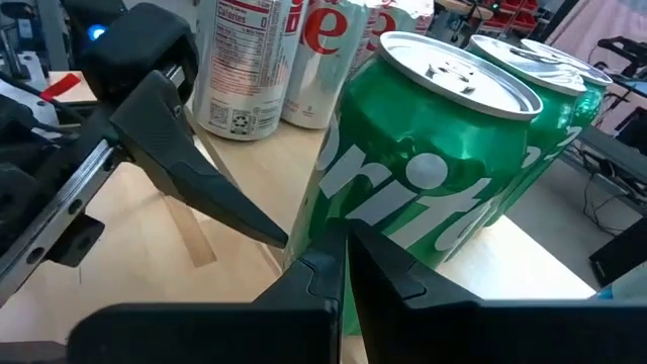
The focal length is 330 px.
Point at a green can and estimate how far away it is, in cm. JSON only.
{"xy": [423, 148], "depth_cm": 9.8}
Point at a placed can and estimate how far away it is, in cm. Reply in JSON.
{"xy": [553, 81], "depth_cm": 13.4}
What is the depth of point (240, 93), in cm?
21.0
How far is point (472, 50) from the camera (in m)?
0.150
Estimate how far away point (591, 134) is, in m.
2.148
